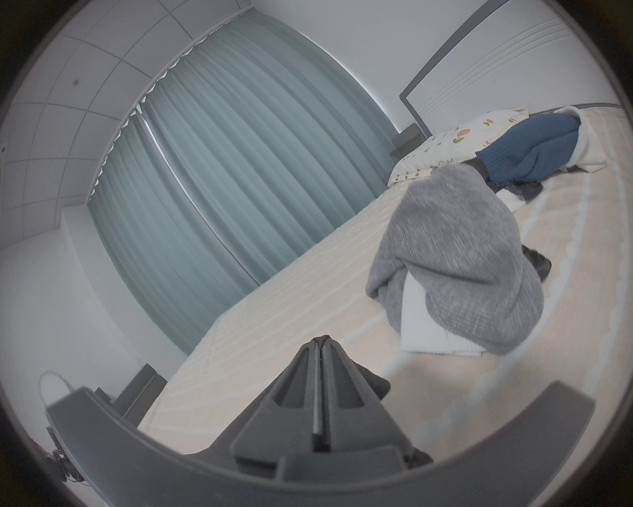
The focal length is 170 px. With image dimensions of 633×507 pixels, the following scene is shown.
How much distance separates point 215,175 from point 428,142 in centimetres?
149.2

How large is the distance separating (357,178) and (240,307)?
121.3cm

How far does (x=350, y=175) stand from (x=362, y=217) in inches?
23.42

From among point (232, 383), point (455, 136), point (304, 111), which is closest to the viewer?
point (232, 383)

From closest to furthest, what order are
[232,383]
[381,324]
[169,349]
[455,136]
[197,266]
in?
[381,324], [232,383], [455,136], [197,266], [169,349]

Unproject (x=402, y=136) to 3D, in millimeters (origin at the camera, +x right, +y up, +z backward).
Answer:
(680, 910, -1085)

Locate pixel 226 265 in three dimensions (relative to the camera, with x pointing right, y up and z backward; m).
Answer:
(-0.774, -0.107, -1.380)

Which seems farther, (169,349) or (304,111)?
(169,349)

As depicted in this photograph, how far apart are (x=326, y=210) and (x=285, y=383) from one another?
128.1cm

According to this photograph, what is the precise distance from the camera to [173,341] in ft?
5.54

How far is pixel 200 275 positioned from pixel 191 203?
0.65 meters

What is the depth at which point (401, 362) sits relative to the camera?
5.79 inches

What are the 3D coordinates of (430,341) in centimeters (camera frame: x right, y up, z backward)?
(10.1, -7.7, -12.2)

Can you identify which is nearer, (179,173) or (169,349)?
(179,173)

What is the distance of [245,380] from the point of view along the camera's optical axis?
0.925ft

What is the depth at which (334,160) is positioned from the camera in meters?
1.20

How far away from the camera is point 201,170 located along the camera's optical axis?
1.15 meters

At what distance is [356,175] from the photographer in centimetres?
122.8

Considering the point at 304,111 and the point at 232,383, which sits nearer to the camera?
the point at 232,383

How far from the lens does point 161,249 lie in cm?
133.6

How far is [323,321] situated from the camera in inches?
12.00

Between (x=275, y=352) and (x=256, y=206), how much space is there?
3.793ft

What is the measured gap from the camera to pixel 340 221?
129.9cm
